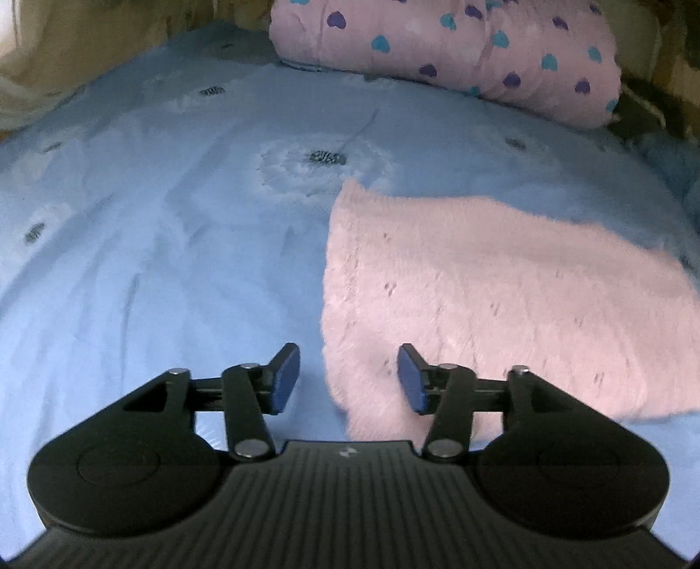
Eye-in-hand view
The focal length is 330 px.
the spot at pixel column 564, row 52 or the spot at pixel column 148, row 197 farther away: the spot at pixel column 564, row 52
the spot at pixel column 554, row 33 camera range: 46 centimeters
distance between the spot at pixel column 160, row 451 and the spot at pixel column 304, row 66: 83 centimeters
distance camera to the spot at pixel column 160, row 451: 5 centimeters
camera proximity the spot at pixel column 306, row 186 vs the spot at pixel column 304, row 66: the spot at pixel column 306, row 186
